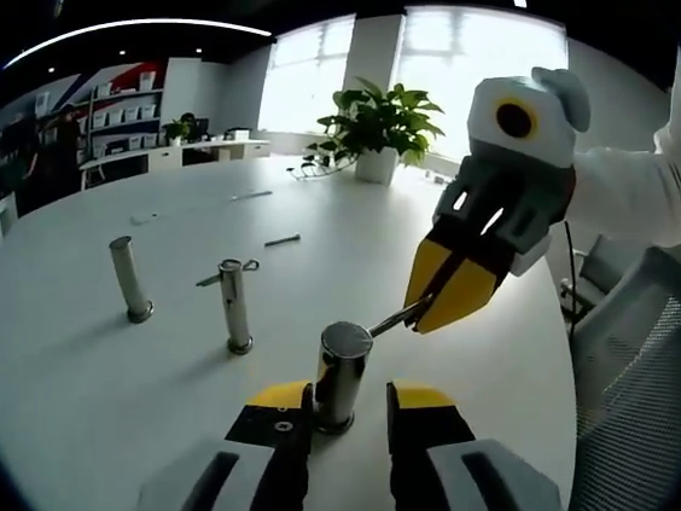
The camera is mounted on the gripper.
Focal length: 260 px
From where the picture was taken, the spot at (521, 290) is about 11.5 inches away.
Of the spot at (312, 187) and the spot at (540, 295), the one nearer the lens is the spot at (540, 295).
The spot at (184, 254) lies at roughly 10.0 inches from the camera.
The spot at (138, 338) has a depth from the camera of 5.4 inches.
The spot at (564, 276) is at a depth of 64.6 inches.
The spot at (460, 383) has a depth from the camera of 5.9 inches.
